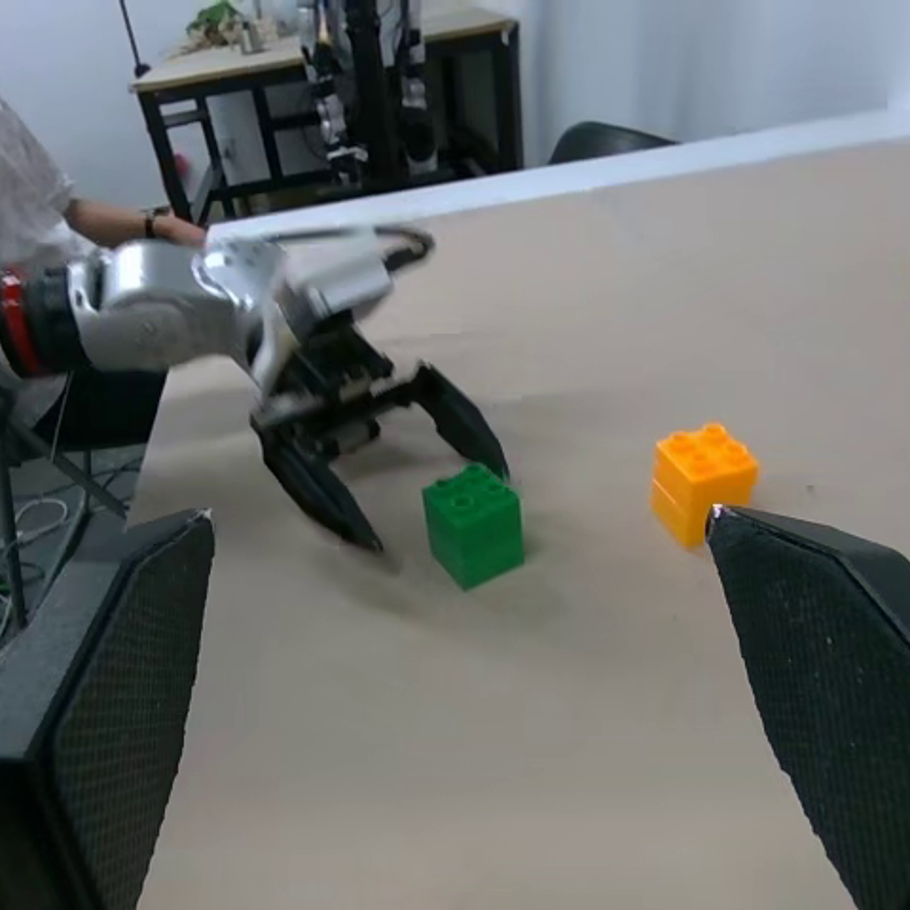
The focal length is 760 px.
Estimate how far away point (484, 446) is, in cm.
36.8
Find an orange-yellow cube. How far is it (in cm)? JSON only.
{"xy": [706, 469], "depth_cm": 30.7}
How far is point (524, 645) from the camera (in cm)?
29.4
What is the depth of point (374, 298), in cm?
33.4
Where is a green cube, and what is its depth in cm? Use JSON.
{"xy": [473, 512], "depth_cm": 30.8}
